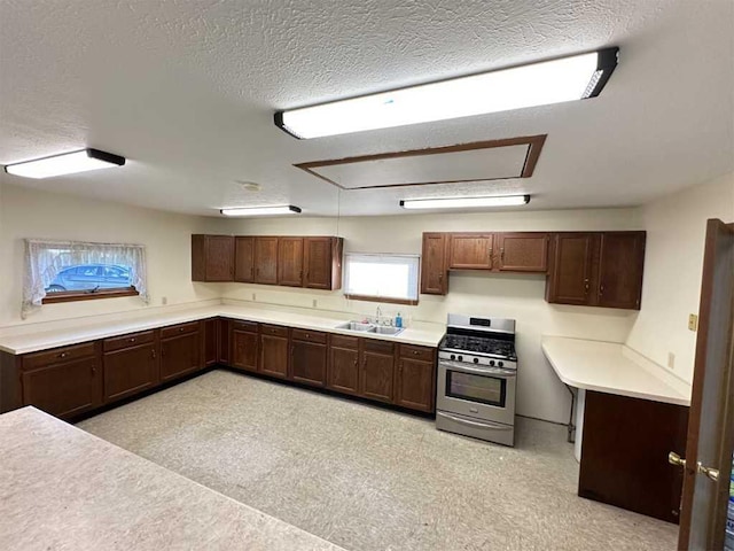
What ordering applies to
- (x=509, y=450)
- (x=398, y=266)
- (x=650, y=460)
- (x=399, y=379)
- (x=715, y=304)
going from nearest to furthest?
(x=715, y=304)
(x=650, y=460)
(x=509, y=450)
(x=399, y=379)
(x=398, y=266)

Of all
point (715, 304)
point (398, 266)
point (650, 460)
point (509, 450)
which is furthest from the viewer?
point (398, 266)

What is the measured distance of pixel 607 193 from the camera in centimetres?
260

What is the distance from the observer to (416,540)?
6.45 feet

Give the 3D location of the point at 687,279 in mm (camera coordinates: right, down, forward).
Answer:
(2349, 29, 2223)

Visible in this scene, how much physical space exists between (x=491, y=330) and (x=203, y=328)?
403 centimetres

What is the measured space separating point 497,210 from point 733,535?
2959 millimetres

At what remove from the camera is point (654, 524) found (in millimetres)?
2154

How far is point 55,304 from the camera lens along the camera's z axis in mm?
3459

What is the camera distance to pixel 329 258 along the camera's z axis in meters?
4.37

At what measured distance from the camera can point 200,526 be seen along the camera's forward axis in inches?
40.3

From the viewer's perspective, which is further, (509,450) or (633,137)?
(509,450)

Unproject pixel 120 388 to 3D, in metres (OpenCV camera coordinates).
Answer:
(-2.84, 1.30, 3.50)

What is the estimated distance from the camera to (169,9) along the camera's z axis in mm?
781

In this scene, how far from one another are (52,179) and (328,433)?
351 cm

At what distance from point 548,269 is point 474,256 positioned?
2.55ft

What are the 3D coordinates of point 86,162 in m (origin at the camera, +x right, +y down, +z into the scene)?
(-1.90, -0.77, 2.05)

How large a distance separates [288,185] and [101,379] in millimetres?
3021

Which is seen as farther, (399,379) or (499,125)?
(399,379)

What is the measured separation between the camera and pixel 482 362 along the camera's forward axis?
3.15m

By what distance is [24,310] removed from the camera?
320cm

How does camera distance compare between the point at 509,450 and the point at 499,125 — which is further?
the point at 509,450

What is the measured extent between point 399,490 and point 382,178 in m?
2.43
